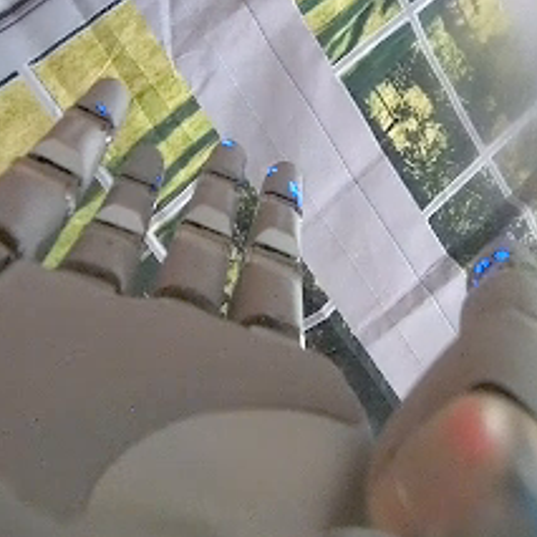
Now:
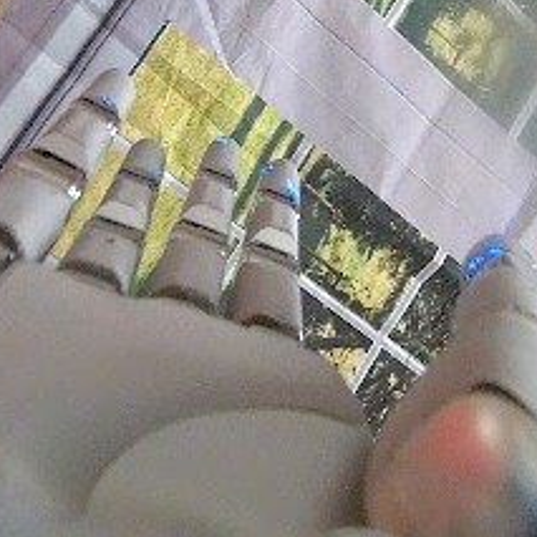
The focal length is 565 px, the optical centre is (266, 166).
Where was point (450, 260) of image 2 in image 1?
[336, 312]
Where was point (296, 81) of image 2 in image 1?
[235, 96]
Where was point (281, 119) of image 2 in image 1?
[209, 127]
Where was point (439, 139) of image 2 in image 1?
[356, 197]
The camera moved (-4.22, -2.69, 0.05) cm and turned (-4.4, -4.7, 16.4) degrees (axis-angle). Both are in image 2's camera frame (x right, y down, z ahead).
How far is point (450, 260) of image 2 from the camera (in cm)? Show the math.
Same point in image 1: (336, 312)
Lens distortion: small, but non-square pixels can throw off triangulation
Depth by eye: about 65.1 cm
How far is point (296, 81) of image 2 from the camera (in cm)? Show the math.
Same point in image 1: (235, 96)
Lens distortion: small, but non-square pixels can throw off triangulation
Depth by eye: about 61.1 cm
